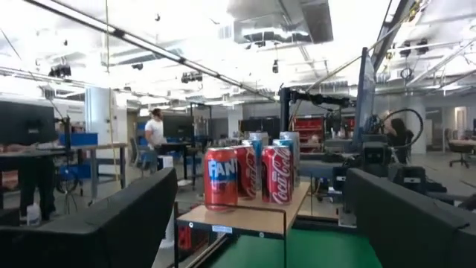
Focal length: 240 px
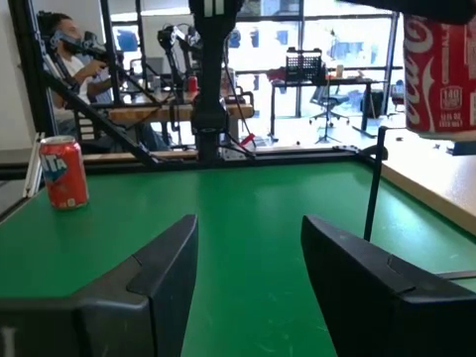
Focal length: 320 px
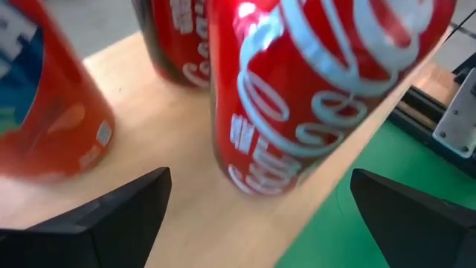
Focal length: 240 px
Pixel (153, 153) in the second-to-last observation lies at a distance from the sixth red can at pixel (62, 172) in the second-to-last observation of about 0.26 m.
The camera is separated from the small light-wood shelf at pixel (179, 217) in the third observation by 0.14 m.
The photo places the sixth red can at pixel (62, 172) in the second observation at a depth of 0.54 m.
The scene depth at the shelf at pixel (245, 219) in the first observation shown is 0.42 m.
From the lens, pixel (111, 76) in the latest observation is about 0.18 m away.
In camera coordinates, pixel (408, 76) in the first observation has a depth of 3.93 m.
